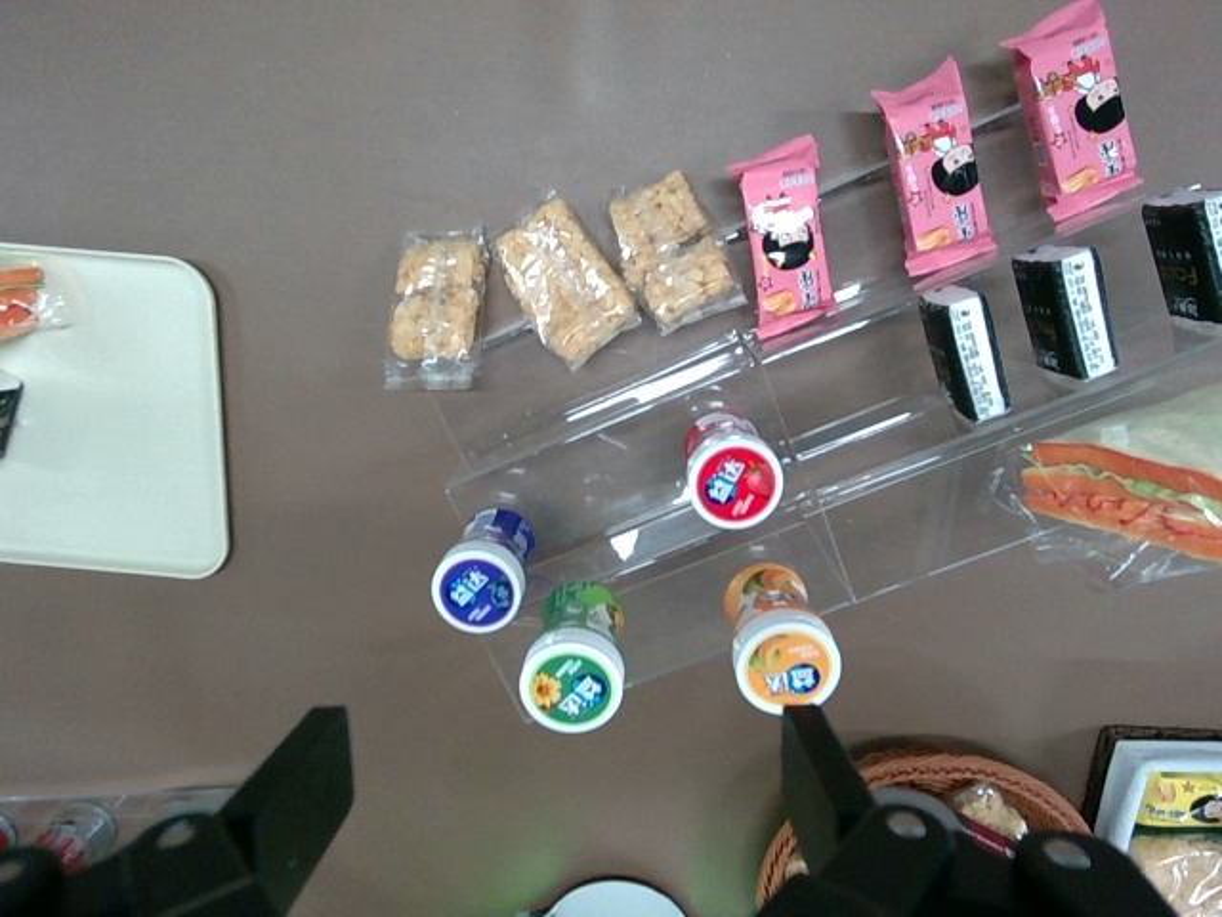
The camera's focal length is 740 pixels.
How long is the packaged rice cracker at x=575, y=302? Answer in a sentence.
End to end, the packaged rice cracker at x=575, y=302 spans about 11 cm.

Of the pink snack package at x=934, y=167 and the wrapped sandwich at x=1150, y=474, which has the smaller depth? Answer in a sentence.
The pink snack package at x=934, y=167 and the wrapped sandwich at x=1150, y=474 differ in depth, and the closer of them is the wrapped sandwich.

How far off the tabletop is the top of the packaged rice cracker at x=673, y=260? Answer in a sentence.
The top of the packaged rice cracker at x=673, y=260 is 6 cm above the tabletop.

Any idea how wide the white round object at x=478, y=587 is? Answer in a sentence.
The real-world width of the white round object at x=478, y=587 is close to 6 cm.

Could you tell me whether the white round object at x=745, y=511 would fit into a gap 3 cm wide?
no

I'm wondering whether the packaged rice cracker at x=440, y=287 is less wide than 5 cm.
no

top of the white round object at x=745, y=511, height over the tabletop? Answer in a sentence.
Measured up from the tabletop, the highest point of the white round object at x=745, y=511 is at 17 cm.

